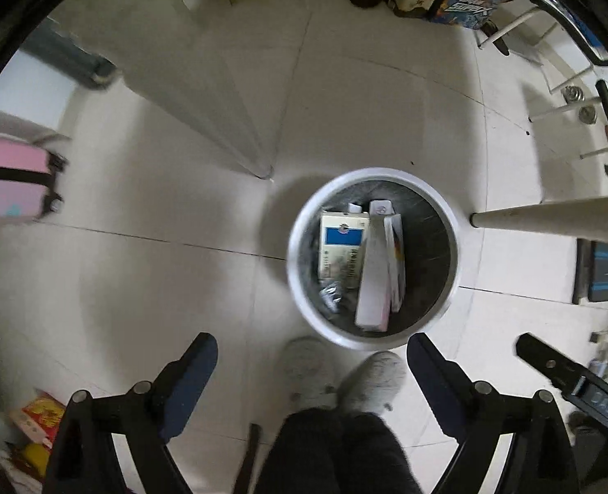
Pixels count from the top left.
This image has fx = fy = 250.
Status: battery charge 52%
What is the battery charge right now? It is at 52%.
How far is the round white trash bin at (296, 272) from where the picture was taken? The estimated depth of the round white trash bin at (296, 272) from the camera is 33.7 cm.
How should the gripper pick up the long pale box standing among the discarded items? Grasp it gently by its narrow sides near the top and lift straight up so the thin cardboard isn't crushed.
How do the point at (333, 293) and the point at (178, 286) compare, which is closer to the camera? Looking at the point at (333, 293) and the point at (178, 286), what sits nearer the lens is the point at (333, 293).
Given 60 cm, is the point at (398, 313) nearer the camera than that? yes
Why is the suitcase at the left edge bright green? The suitcase-like item at the left edge is actually pink, with a black strap.
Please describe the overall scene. The view looks down at a pale tiled floor with a round bin holding a few boxes and other discarded items. A person's shoes and dark trousers are visible just below it, with black gripper parts on both sides. Table or chair legs and assorted belongings appear around the edges.
